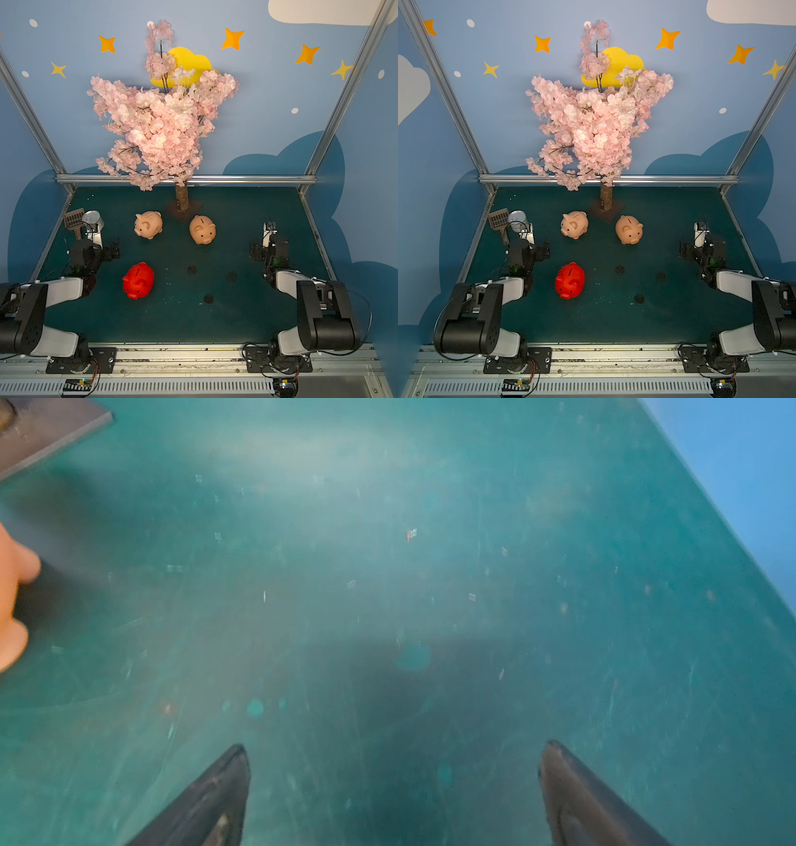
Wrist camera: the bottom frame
**What is the full left/right, up/down, forward/back move of the jaws toward the dark base plate @ [27, 428]?**
30.0 cm left, 7.8 cm up, 22.6 cm forward.

